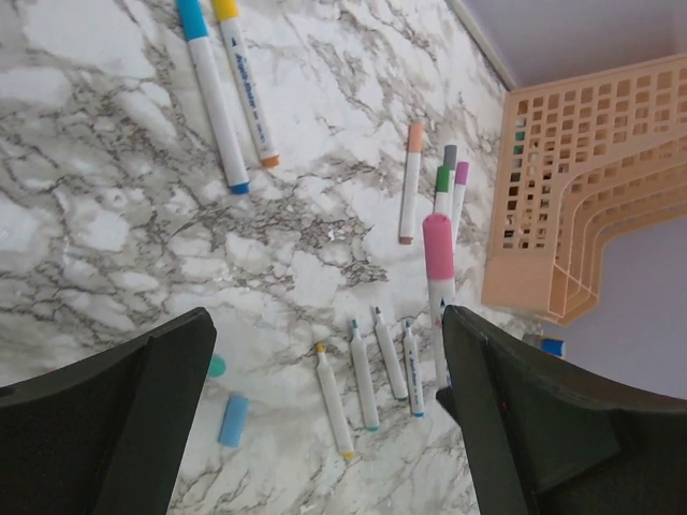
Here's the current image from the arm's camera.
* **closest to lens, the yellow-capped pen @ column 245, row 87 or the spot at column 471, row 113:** The yellow-capped pen @ column 245, row 87
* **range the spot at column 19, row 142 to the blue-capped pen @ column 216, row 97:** 10 cm
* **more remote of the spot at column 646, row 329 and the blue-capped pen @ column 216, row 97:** The spot at column 646, row 329
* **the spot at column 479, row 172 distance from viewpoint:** 56 cm
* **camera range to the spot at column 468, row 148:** 53 cm
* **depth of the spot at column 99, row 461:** 8 cm
